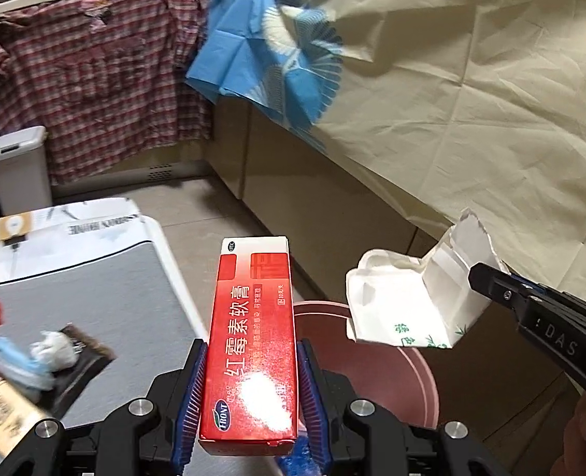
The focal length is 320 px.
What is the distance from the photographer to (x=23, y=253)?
1.030ft

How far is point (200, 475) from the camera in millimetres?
170

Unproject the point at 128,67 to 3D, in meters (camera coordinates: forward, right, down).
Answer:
(0.863, -0.527, -0.594)

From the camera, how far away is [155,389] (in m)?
0.08

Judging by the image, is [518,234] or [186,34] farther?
[186,34]

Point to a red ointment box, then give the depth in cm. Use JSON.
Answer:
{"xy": [253, 340], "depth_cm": 11.4}

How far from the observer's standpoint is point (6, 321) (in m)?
0.23

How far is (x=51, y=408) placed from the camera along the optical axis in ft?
0.58

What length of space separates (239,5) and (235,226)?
0.69m

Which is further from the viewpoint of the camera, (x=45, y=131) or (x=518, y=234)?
(x=45, y=131)

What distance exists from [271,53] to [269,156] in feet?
0.91

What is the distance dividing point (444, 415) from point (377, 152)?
1.362ft

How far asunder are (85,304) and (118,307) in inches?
1.61

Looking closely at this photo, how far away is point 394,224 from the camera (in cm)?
48.6

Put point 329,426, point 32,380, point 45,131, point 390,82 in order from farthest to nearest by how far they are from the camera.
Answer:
point 45,131, point 390,82, point 32,380, point 329,426

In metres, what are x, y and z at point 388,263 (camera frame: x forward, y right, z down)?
(0.258, 0.080, 0.020)

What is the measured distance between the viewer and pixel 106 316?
0.895 ft

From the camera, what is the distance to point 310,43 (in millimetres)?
481

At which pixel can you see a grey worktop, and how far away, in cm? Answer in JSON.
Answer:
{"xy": [129, 303], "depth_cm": 29.1}
